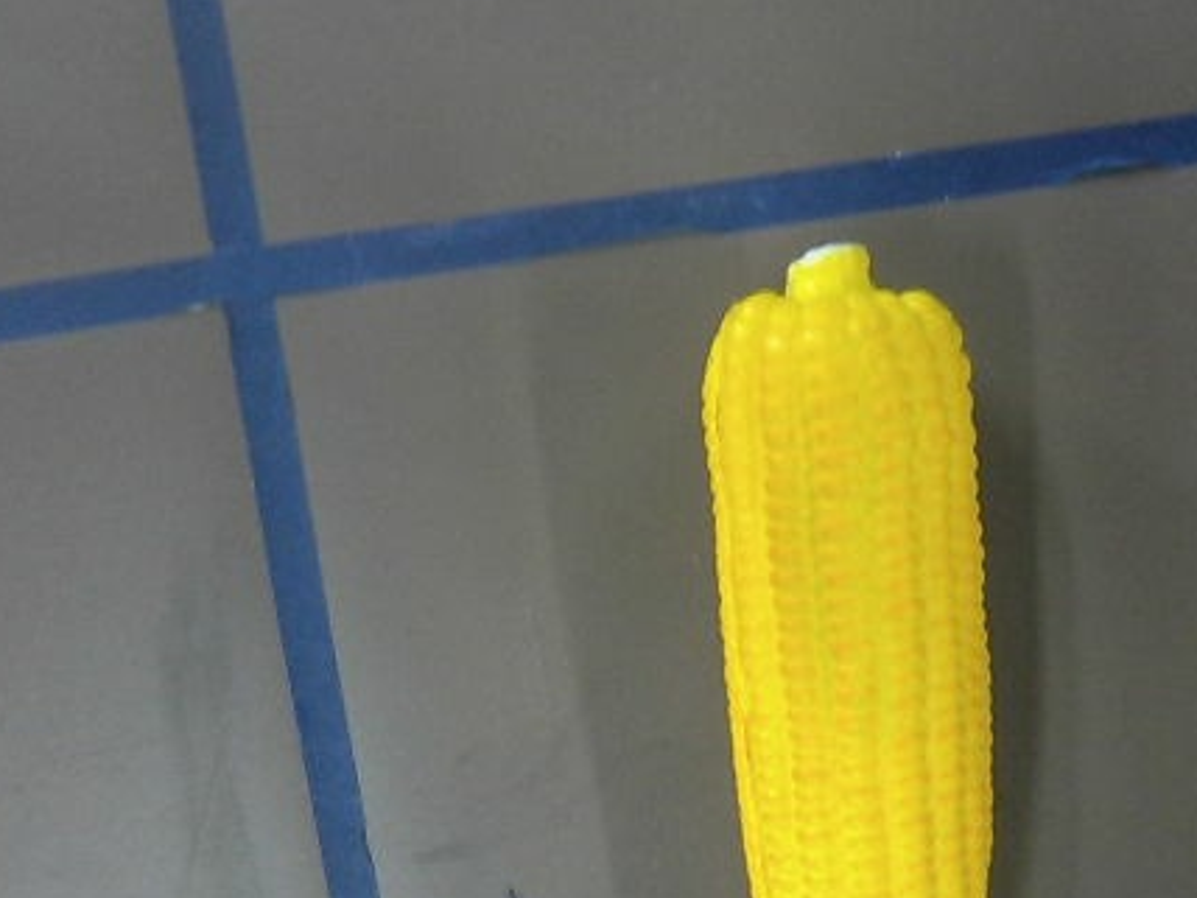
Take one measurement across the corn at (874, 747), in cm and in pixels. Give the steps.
Physical size ≈ 4.6 cm
Edges: (733, 759), (990, 738)
Size in the image = √((990 - 733)² + (759 - 738)²) = 258 px
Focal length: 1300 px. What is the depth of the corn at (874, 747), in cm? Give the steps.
Depth = focal length · physical size / size in the image = 1300 · 4.6 / 258 = 23.2 cm
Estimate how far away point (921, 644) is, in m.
0.22
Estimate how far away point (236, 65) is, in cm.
24.2
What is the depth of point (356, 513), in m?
0.25
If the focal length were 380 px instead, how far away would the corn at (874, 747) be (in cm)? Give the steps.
Depth = focal length · physical size / size in the image = 380 · 4.6 / 258 = 6.8 cm
